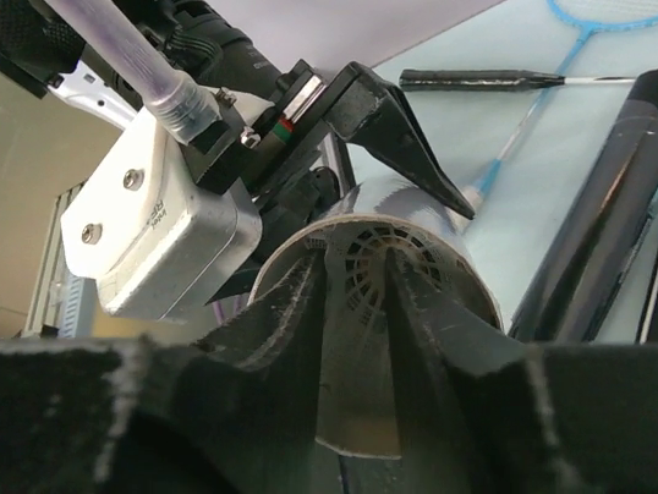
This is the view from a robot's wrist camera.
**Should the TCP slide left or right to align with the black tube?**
Right.

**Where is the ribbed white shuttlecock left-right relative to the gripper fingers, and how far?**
0.6 centimetres right.

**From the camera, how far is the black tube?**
40.8 centimetres.

